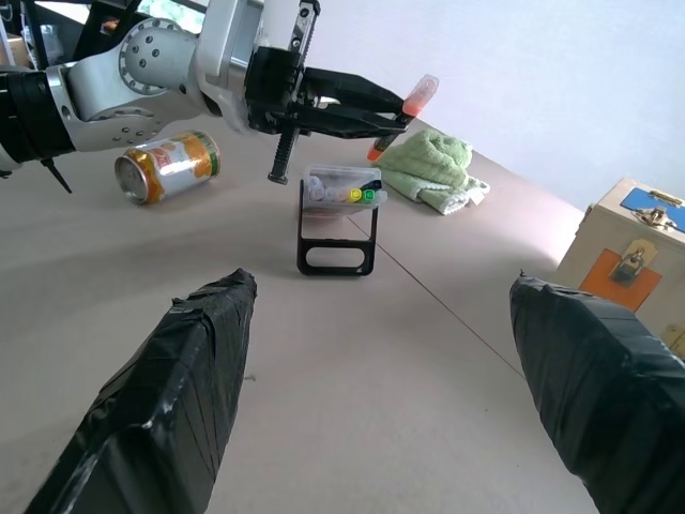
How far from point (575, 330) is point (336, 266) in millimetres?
339

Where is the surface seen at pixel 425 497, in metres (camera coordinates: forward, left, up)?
(0.250, -0.053, -0.145)

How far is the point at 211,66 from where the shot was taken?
0.860 feet

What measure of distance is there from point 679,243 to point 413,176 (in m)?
0.31

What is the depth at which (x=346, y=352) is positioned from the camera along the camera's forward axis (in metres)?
0.33

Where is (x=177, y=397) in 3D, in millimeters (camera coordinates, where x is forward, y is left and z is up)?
(59, 23, -20)

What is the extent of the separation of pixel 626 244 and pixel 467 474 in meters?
0.22

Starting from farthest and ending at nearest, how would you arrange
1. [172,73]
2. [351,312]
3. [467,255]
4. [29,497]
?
[467,255] → [351,312] → [172,73] → [29,497]

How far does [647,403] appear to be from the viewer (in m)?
0.06

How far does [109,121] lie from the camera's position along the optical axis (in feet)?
0.99

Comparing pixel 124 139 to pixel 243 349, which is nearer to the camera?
pixel 243 349

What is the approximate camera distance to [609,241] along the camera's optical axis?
13.29 inches

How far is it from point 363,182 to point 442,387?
0.581 feet

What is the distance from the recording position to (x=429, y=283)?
0.42 metres

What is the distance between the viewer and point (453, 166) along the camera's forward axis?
545mm

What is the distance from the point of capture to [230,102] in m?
0.28

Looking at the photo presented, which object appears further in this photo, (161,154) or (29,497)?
(161,154)

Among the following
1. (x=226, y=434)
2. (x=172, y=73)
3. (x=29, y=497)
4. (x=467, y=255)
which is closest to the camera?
(x=226, y=434)

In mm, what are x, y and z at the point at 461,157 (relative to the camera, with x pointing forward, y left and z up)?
(568, -168, 134)

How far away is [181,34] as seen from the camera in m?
0.28

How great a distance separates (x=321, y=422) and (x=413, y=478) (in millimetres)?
67

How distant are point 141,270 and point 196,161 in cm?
14.9

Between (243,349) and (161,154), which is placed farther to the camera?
(161,154)
